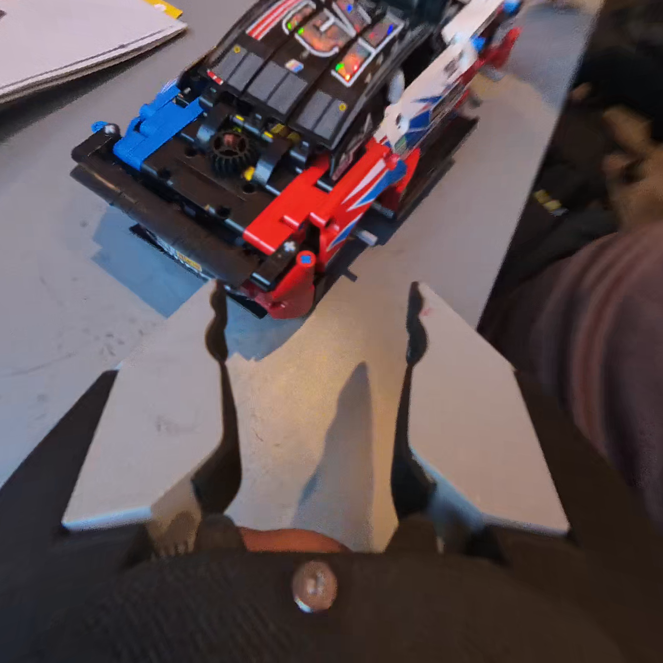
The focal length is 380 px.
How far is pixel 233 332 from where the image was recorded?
19.3cm

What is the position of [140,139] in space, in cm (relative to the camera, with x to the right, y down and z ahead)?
(-8.4, -8.5, 16.1)

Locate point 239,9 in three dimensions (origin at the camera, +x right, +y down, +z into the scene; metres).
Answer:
(-0.072, -0.246, 0.279)

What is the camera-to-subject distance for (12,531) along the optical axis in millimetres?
59

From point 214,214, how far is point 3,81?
162 millimetres

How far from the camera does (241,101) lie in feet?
0.54

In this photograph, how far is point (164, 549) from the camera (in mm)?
66

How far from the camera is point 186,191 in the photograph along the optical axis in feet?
0.51

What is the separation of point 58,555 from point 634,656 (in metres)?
0.08

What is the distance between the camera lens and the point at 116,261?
0.19 metres

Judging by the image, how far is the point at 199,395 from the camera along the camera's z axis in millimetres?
83

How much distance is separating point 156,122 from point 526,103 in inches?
11.37

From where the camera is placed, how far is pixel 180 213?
156 mm

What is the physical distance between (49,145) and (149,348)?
194 mm

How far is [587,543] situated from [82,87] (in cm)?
31.3

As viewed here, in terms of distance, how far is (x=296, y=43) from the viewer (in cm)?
16.6

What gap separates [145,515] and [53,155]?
231mm

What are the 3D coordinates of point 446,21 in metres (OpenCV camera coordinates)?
(0.066, -0.182, 0.219)
